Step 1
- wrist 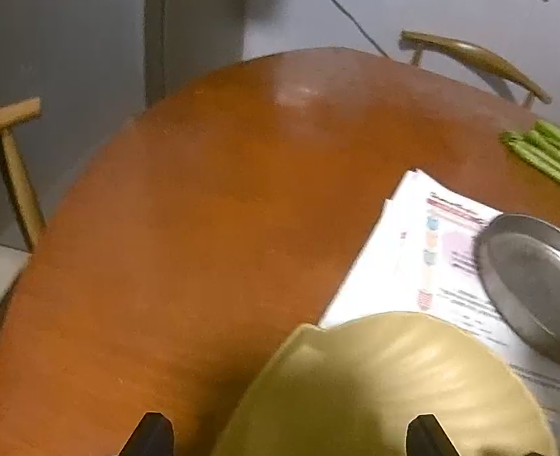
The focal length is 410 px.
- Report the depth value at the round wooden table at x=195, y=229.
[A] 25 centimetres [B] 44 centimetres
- [A]
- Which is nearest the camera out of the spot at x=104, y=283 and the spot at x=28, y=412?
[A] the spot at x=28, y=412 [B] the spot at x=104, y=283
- [A]
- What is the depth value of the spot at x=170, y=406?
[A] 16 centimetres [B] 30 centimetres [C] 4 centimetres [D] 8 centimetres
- [A]
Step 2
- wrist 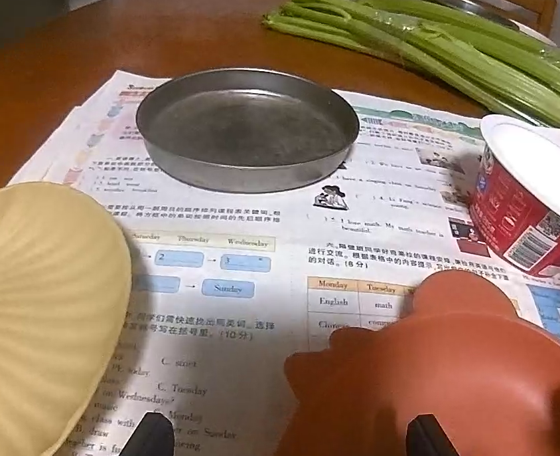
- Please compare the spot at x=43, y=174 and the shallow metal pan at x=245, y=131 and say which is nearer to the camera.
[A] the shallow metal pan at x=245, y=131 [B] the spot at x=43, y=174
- [B]
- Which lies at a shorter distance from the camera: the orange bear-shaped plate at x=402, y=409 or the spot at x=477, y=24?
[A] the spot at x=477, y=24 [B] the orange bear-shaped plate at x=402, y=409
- [B]
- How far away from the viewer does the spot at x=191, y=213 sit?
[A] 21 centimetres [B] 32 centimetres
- [A]
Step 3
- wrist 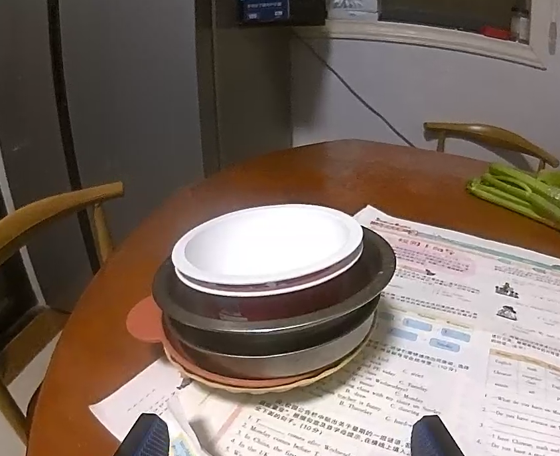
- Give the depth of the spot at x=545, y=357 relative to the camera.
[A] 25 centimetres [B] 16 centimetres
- [A]
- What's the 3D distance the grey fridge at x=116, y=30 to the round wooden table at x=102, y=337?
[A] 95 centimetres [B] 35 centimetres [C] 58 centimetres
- [A]
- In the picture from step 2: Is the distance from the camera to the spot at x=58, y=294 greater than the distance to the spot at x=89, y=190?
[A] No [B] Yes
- [A]
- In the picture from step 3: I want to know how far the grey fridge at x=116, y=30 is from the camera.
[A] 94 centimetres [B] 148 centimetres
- [A]
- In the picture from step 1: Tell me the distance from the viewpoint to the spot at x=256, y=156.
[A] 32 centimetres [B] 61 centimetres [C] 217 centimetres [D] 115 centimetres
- [A]
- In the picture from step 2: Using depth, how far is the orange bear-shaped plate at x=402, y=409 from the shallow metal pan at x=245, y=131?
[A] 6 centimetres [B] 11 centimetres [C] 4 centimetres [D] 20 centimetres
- [D]
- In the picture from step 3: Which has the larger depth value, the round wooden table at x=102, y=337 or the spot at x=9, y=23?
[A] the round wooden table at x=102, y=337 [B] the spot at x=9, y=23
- [B]
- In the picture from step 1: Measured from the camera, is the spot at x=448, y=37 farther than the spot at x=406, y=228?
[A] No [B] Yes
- [B]
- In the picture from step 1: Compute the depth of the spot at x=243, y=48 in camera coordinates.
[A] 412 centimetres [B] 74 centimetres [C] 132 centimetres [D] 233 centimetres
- [C]
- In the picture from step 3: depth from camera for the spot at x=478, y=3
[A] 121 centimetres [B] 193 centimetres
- [A]
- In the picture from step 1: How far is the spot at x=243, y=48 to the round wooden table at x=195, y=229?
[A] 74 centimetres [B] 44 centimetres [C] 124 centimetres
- [C]
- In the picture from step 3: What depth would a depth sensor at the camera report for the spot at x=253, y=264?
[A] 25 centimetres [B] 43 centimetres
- [A]
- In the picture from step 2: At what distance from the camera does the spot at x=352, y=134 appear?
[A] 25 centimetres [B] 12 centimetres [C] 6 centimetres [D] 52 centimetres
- [A]
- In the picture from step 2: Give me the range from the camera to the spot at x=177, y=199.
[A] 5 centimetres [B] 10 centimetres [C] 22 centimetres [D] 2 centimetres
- [C]
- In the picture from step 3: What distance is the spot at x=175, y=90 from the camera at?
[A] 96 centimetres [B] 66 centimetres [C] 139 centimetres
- [A]
